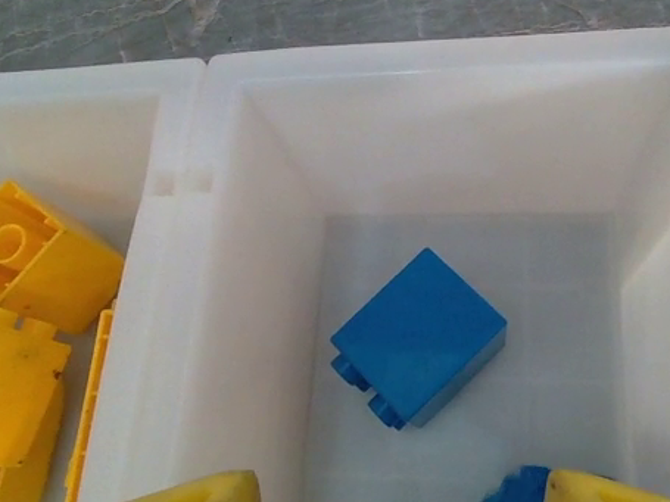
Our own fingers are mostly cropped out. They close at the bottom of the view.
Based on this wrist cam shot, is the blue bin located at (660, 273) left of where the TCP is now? no
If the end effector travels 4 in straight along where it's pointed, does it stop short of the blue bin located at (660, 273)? no
